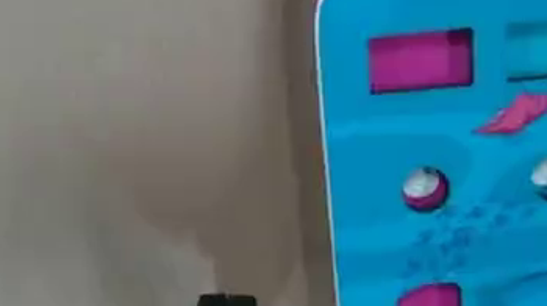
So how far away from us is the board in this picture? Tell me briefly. Roughly 0.150 metres from the viewpoint.
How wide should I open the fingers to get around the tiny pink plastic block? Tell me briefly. About 0.013 metres, judging by the image.
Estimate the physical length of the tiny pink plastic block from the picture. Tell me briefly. Probably 0.024 metres.
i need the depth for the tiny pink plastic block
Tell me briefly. 0.148 metres from the camera.
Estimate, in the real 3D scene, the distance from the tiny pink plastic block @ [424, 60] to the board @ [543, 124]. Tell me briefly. Roughly 0.034 metres.
